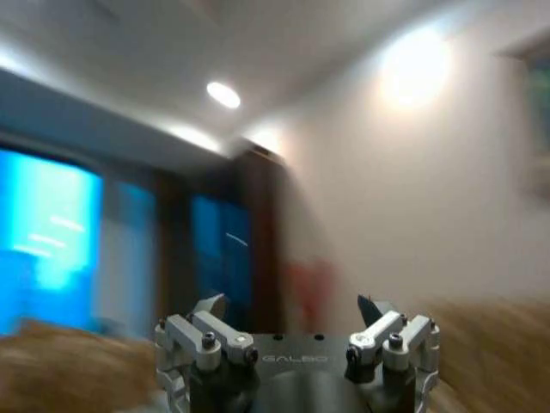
I'd like the distance from the camera to pixel [438, 200]. (Unit: m)
Pixel [438, 200] lies at roughly 1.64 m from the camera.
Not the pixel distance, the real one: how far is pixel [352, 241] from pixel [482, 64] in m?
Going straight from pixel [352, 241] to pixel [482, 64] covers 1.07 m.
Please report the distance between the lens and pixel [425, 157]. (Unit: m)
From the viewpoint of this photo, pixel [425, 157] is 1.70 m away.
depth from camera for pixel [424, 26]
(Unit: m)
Pixel [424, 26] has a depth from the camera of 1.74 m.
Please give distance of pixel [424, 26] from pixel [425, 157]. (Unit: m)
A string stretched from pixel [424, 26] to pixel [425, 157] would measure 0.63 m.
Can you tell me which is farther away, pixel [482, 64] or pixel [352, 241]?
Given pixel [482, 64] and pixel [352, 241], the farther one from the lens is pixel [352, 241].
So how far away from us is pixel [520, 120] in this picture in m?
The camera is separated from pixel [520, 120] by 1.40 m.
